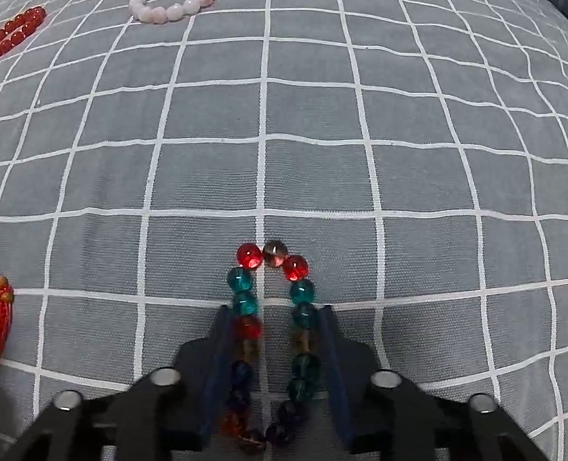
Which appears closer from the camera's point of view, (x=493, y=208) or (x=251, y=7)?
(x=493, y=208)

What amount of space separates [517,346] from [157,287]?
0.520ft

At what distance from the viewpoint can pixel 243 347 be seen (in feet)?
0.372

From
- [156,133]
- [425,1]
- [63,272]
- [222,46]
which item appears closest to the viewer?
[63,272]

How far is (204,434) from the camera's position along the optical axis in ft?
0.197

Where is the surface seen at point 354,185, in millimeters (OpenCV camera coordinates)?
(30, -20, 139)

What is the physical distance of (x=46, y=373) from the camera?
102 mm

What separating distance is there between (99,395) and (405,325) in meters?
0.123

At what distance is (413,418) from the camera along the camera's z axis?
6.2 centimetres

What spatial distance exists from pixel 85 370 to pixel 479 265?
172 millimetres

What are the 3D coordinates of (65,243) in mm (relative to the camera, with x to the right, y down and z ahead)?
(-98, 6, 125)

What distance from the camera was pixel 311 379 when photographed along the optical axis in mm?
107

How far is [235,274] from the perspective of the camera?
4.75 inches

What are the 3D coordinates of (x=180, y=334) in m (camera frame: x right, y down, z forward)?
(-0.039, 0.039, 0.115)

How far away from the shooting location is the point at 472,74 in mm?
170

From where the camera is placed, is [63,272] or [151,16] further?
[151,16]

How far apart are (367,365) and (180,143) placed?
0.121m

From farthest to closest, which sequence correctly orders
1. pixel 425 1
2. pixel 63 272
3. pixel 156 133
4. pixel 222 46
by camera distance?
pixel 425 1 → pixel 222 46 → pixel 156 133 → pixel 63 272

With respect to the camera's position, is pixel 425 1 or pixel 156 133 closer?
pixel 156 133

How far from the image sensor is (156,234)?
5.07 inches

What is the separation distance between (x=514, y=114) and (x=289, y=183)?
0.501 feet

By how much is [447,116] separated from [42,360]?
23.0cm

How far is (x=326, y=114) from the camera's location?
0.499ft
